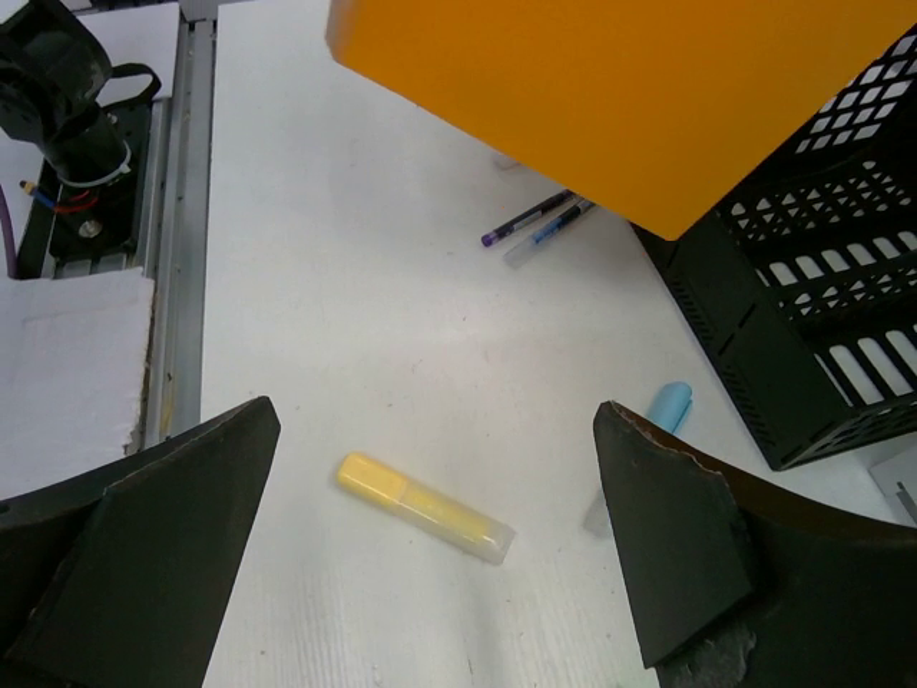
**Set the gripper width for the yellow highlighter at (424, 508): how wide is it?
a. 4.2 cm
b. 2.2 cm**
b

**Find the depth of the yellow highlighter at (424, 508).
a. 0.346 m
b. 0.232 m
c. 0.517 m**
a

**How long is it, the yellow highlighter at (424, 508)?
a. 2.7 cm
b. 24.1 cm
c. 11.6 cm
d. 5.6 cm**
c

